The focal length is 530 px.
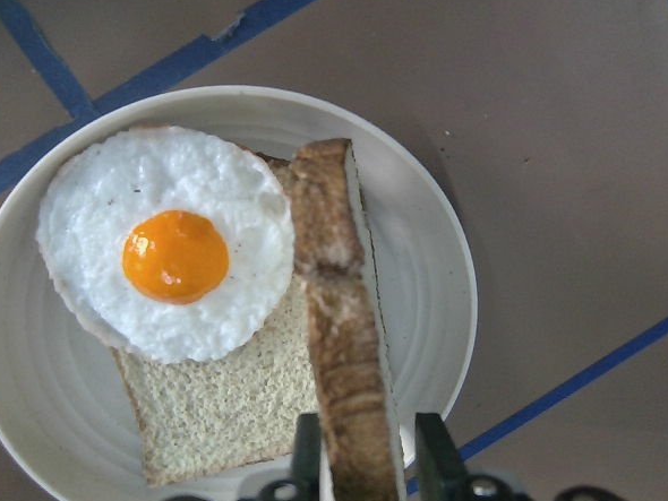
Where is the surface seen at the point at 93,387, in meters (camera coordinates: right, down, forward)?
(-0.102, 0.058, 0.222)

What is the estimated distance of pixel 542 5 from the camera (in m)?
0.220

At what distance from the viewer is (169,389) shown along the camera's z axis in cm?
21.4

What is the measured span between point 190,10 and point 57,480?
190 mm

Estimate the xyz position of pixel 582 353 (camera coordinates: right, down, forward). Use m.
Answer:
(0.132, 0.055, 0.279)

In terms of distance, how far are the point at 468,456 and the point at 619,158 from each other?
0.559 ft

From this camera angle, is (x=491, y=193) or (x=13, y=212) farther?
(x=491, y=193)

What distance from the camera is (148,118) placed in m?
0.178

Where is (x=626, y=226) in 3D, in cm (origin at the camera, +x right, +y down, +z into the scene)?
(14.5, -1.2, 26.1)

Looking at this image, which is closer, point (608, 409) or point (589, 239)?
point (589, 239)

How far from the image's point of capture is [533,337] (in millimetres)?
270

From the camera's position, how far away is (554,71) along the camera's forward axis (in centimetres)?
22.9

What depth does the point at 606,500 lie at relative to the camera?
0.103 m

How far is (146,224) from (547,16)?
18.3cm

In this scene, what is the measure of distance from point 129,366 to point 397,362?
0.117 meters

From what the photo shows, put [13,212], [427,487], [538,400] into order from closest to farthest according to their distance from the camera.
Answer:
[427,487]
[13,212]
[538,400]

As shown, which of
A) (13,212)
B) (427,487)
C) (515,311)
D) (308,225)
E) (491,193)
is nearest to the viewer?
(308,225)

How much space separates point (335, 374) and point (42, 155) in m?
0.149

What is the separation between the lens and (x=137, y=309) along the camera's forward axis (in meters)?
0.193

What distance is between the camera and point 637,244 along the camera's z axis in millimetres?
266

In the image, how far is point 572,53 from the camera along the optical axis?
0.750ft

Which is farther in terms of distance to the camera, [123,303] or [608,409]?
[608,409]

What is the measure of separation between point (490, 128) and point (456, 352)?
0.326ft
